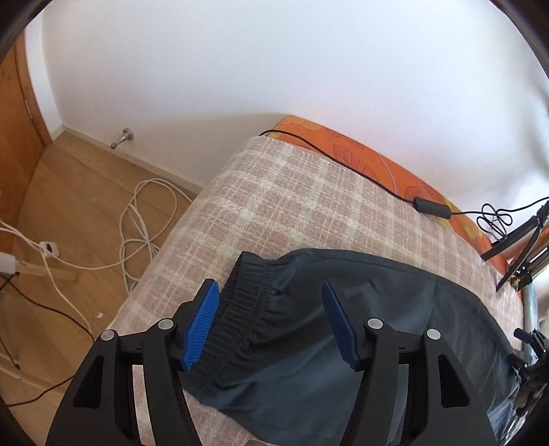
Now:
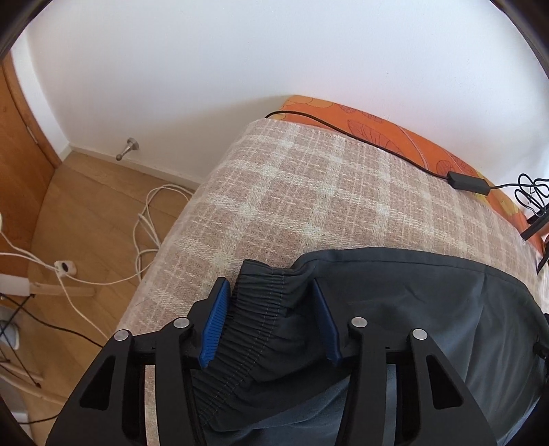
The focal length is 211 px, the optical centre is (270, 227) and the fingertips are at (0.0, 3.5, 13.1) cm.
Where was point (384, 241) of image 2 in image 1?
[351, 247]
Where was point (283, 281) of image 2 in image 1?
[272, 269]
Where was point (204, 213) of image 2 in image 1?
[212, 212]
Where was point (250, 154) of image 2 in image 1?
[251, 167]
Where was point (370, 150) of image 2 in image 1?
[348, 174]
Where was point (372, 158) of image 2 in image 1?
[349, 181]
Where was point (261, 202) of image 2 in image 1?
[258, 208]
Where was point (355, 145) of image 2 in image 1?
[337, 168]
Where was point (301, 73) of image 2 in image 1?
[299, 97]
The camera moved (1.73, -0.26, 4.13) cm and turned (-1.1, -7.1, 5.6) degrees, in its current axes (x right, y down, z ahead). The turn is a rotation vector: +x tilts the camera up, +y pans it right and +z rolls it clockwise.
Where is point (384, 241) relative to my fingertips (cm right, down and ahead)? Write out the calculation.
Same point in image 1: (351, 247)
Lens distortion: too large to triangulate
Depth ≈ 13.6 cm
Right of the camera ≈ 8.2 cm
Down from the camera ≈ 1.0 cm
Offset = (right, down, depth) - fingertips = (8.2, 1.0, 13.6) - (0.0, 3.5, 13.1) = (8.2, -2.5, 0.5) cm
Would the fingertips close on that exact spot? no
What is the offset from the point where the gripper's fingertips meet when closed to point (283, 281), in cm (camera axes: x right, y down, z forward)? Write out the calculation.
Same point in image 1: (272, 269)
Lens distortion: small
Corrected for the turn = (272, 269) rotated by (1.1, 7.1, -5.6) degrees = (302, 264)
Disparity in x = 302 - 283 = 19 px
Pixels from centre = 302 - 270 = 32 px
Depth = (focal length * move right - pixels from centre * move ahead) / disparity = (211 * 1.73 - 32 * 4.13) / 19 = (365.03 - 132.16) / 19 = 232.87 / 19 = 12.3 cm
Right of the camera = (x - centre x) * depth / focal length = (283 - 270) * 12.3 / 211 = 0.8 cm
Down from the camera = (y - centre y) * depth / focal length = (281 - 227) * 12.3 / 211 = 3.1 cm
Offset = (right, down, depth) - fingertips = (0.8, 3.1, 12.3) - (0.0, 3.5, 13.1) = (0.8, -0.4, -0.8) cm
Would the fingertips close on that exact spot? yes
